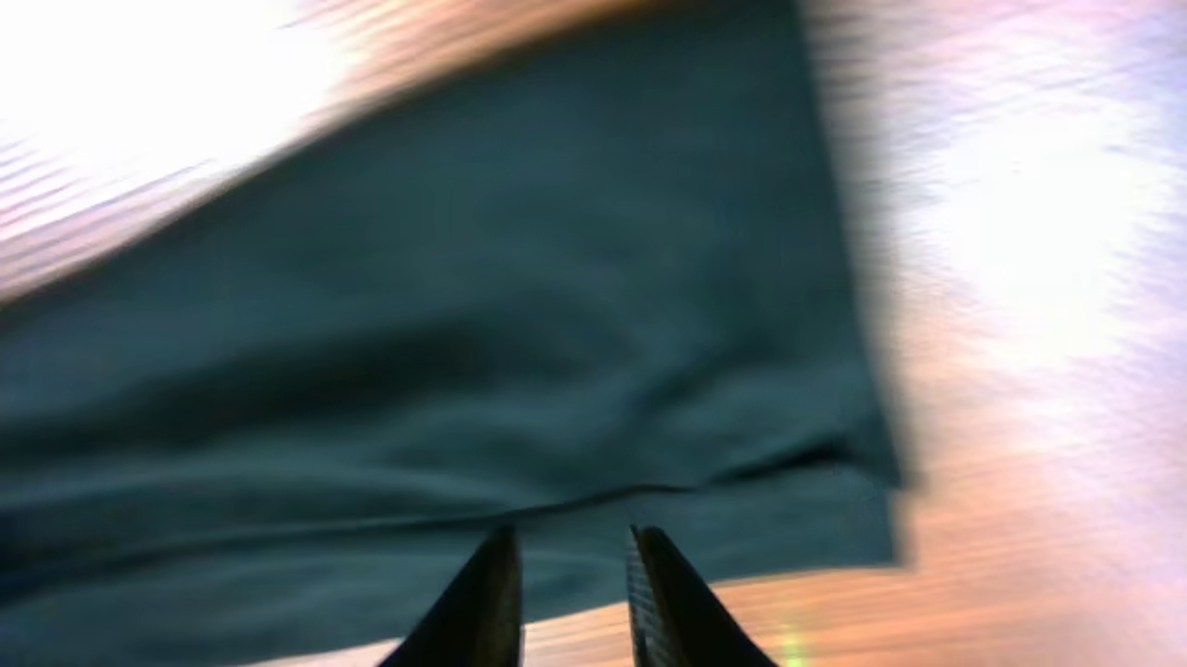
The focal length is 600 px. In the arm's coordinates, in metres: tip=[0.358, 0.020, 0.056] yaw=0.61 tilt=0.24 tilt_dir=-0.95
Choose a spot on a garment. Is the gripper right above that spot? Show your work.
Garment: pixel (496, 323)
Where the gripper would land: (588, 312)
Gap right in the image ≈ -0.022 m
Gap up in the image ≈ -0.002 m
Image right, in the arm's axes = (cos(yaw), sin(yaw)) = (cos(0.61), sin(0.61)) = (0.820, 0.573)
Image up, in the arm's axes = (-sin(yaw), cos(yaw)) = (-0.573, 0.820)
Move = gap right * image right + gap up * image up = -0.022 * (0.820, 0.573) + (-0.002) * (-0.573, 0.820) = (-0.017, -0.014) m
Target = tip + move = (0.358, 0.020) + (-0.017, -0.014) = (0.341, 0.006) m
Length of the move = sqrt((-0.017)^2 + (-0.014)^2) = 0.022 m
Lined up (within 0.02 m)? 0.022 >= 0.02, so no
